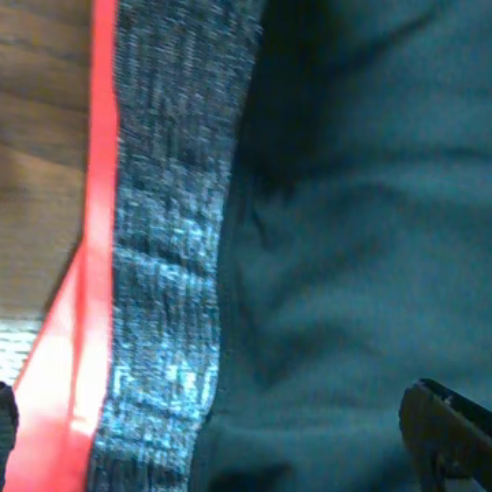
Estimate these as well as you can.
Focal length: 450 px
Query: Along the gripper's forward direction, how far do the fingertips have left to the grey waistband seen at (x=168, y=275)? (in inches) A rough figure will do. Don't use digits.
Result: Two inches
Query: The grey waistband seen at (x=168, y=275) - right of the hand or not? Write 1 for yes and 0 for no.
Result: 0
